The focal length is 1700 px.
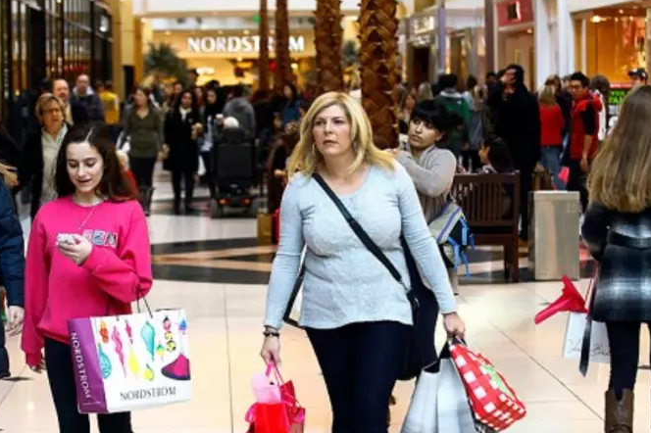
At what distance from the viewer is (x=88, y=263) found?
5.54 meters

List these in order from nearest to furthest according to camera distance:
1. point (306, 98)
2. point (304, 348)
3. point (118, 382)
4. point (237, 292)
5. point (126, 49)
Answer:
1. point (118, 382)
2. point (304, 348)
3. point (237, 292)
4. point (306, 98)
5. point (126, 49)

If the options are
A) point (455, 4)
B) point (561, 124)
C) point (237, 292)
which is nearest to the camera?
point (237, 292)

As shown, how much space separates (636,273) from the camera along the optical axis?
6691 mm

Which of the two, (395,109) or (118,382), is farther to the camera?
(395,109)

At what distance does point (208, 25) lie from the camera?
7916 centimetres

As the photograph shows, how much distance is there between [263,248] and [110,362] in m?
11.5

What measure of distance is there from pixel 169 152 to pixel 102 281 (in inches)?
656

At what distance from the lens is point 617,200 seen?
261 inches

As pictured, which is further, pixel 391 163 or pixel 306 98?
pixel 306 98

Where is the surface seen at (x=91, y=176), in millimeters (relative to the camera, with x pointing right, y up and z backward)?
(-788, 134, -5756)

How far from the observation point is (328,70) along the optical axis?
1838 cm

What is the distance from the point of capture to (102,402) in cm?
553

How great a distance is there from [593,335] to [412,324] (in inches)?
65.3

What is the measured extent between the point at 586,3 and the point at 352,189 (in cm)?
2163

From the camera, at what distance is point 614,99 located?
20.6 metres

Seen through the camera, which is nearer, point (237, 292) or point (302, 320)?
point (302, 320)

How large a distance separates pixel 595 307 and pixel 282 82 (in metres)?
23.4

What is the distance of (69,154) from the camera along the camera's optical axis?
577cm

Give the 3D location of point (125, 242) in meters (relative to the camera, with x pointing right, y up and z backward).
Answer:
(-0.68, -0.09, -5.74)

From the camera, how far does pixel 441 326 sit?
11183 millimetres

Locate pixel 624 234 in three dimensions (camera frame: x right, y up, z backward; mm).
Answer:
(1185, -72, -6733)

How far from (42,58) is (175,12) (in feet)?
106
